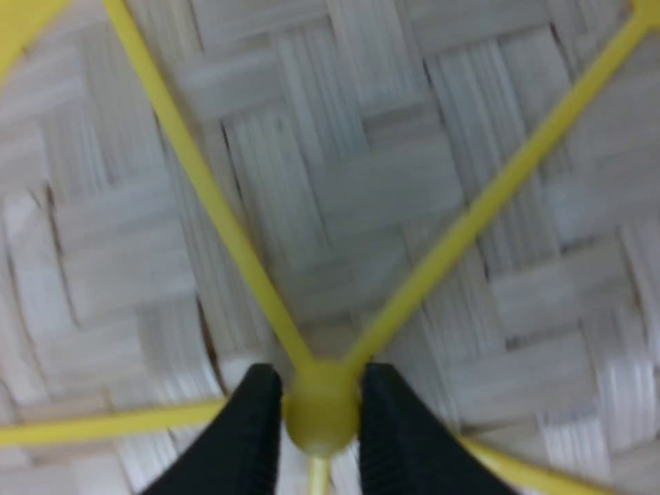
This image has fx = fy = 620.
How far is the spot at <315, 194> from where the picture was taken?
roughly 4.5 inches
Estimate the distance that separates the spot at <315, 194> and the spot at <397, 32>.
roughly 1.2 inches
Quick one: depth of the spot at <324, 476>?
roughly 4.5 inches
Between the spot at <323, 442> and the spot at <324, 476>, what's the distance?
roughly 0.5 inches
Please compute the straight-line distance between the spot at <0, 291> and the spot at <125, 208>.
roughly 1.2 inches
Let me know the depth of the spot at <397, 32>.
roughly 4.3 inches
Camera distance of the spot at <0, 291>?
roughly 4.6 inches
